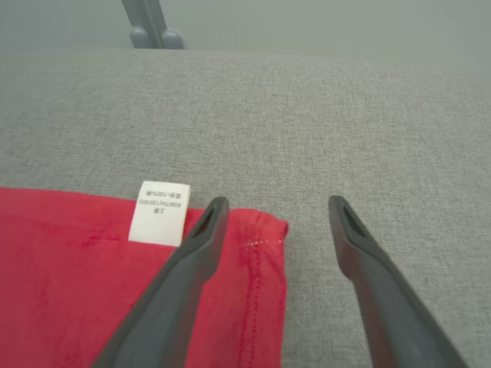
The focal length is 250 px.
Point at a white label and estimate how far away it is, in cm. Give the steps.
Location: (160, 212)
Edge pixels: (154, 243), (165, 182)
Apparent size = √((165 − 154)² + (243 − 182)²) = 62 px
Physical size ≈ 3.2 cm
Depth = focal length × physical size ÷ apparent size = 250 × 3.2 ÷ 62 = 12.9 cm
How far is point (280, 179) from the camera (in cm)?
16.5
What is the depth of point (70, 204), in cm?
13.8
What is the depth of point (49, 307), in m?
0.12
